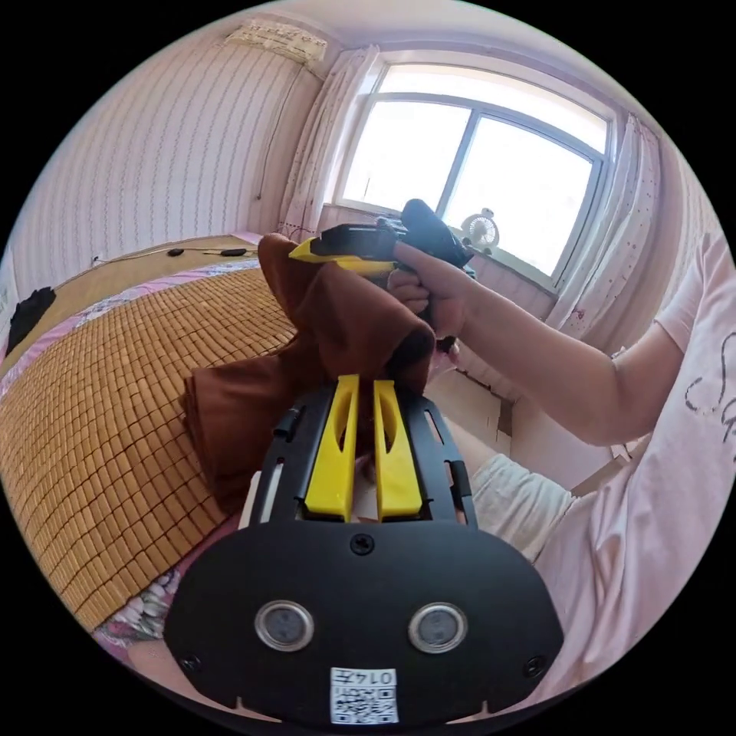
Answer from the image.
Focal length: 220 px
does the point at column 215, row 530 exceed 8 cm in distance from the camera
Yes.
